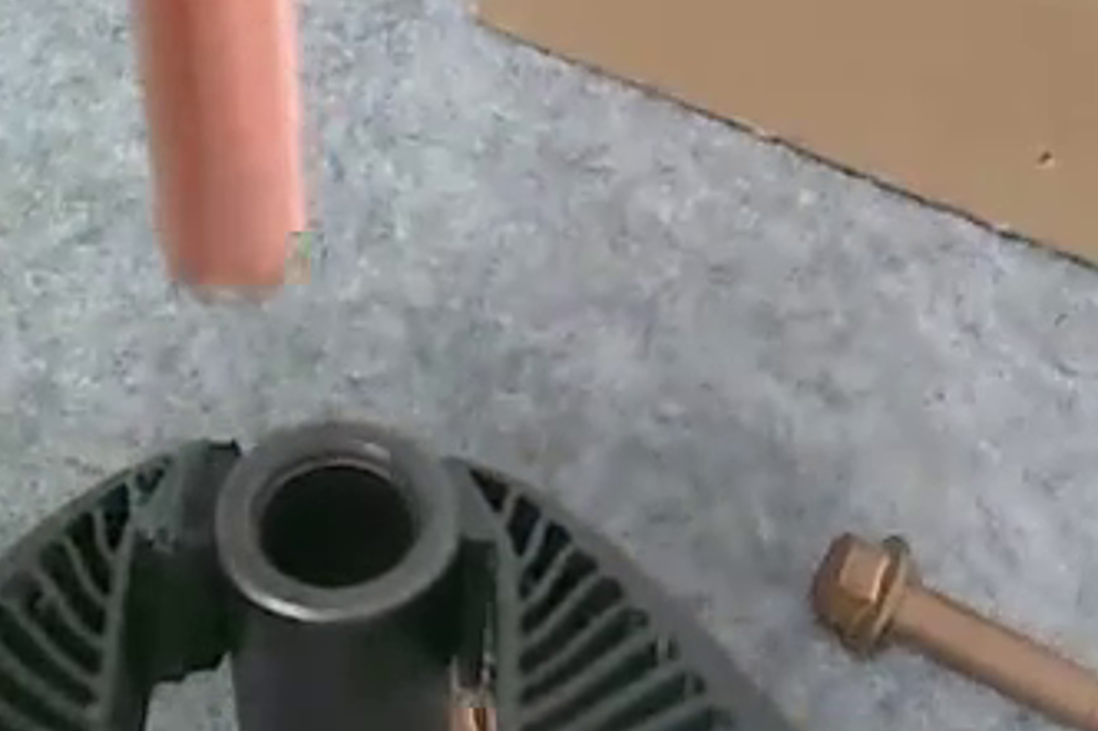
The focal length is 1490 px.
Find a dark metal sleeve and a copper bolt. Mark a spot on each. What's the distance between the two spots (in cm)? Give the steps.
Dark metal sleeve: at (335, 520), depth ≈ 11.4 cm
Copper bolt: at (871, 597), depth ≈ 24.2 cm
Offset in the image plane ≈ 8.7 cm
Depth offset = 24.2 - 11.4 = 12.8 cm
Straight-line distance = √(offset in the image plane² + depth offset²) = √(8.7² + 12.8²) = 15.5 cm
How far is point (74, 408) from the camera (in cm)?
25.8
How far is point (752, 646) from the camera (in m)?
0.249
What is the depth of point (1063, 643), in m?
0.256
